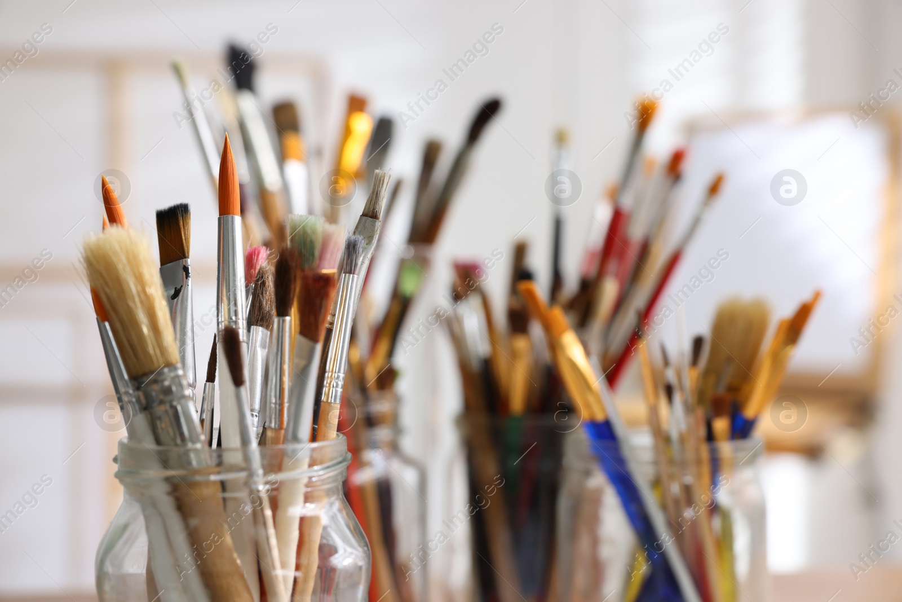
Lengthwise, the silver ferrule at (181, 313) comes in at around 0.05 metres.
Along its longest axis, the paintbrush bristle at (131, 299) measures 0.04 metres.
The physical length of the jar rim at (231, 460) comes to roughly 0.07 metres.
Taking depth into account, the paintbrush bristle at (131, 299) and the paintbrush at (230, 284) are 0.03 metres apart.
